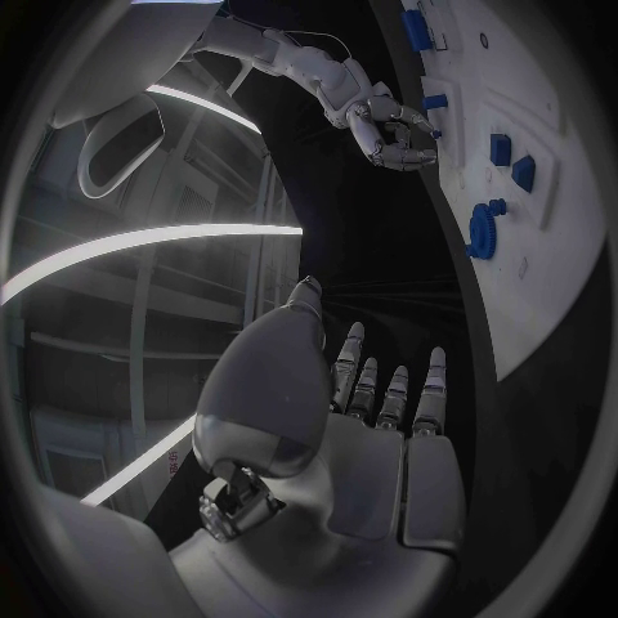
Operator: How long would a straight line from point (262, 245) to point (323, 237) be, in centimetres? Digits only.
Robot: 99
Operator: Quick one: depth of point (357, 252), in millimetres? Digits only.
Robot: 1260
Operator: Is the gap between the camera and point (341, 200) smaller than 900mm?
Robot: no
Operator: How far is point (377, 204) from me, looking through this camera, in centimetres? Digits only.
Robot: 100
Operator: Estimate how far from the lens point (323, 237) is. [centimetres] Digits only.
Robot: 139
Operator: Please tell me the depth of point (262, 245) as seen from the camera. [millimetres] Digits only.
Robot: 2053
